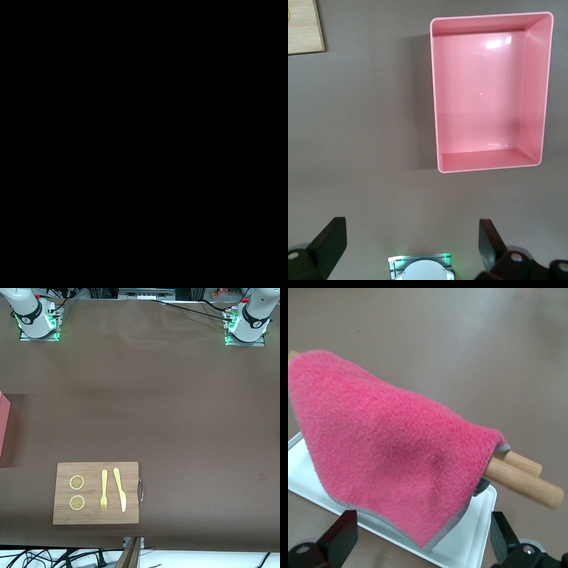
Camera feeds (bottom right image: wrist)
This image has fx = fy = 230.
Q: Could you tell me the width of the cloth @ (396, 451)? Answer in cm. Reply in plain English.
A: The span of the cloth @ (396, 451) from edge to edge is 12.1 cm.
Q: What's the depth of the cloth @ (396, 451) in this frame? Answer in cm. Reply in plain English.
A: The distance between the lens and the cloth @ (396, 451) is 13.8 cm.
